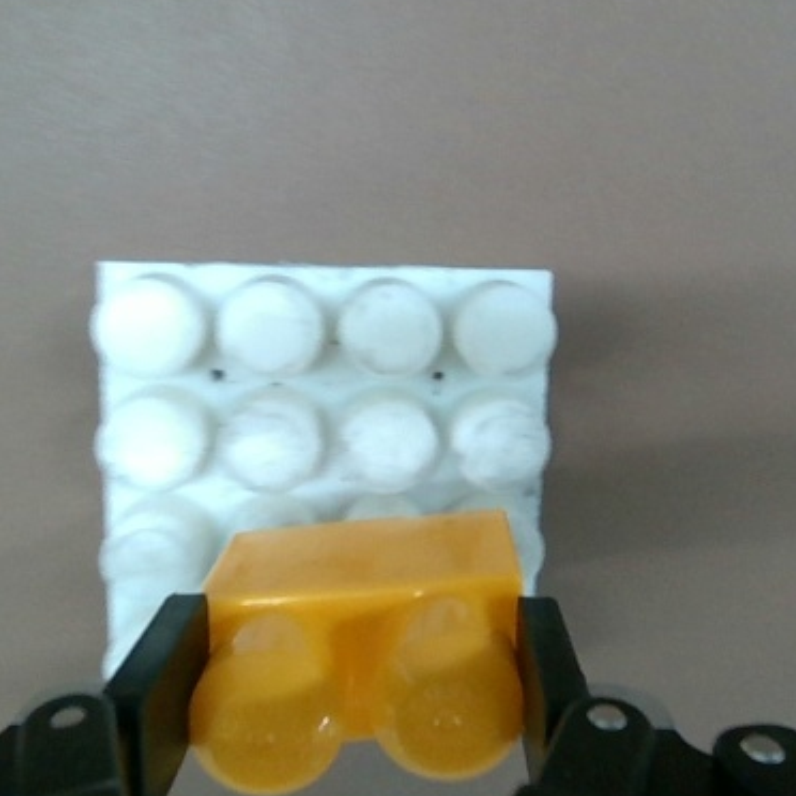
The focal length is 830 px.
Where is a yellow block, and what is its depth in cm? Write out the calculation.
Location: (356, 630)
Edge pixels: (344, 522), (361, 737)
Span in the image = √((361 − 344)² + (737 − 522)²) = 216 px
Real span ≈ 4.3 cm
Distance from the camera = focal length × real span / span in the image = 830 × 4.3 / 216 = 16.5 cm
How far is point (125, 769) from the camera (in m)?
0.11
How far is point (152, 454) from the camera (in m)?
0.22
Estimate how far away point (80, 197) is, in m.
0.23
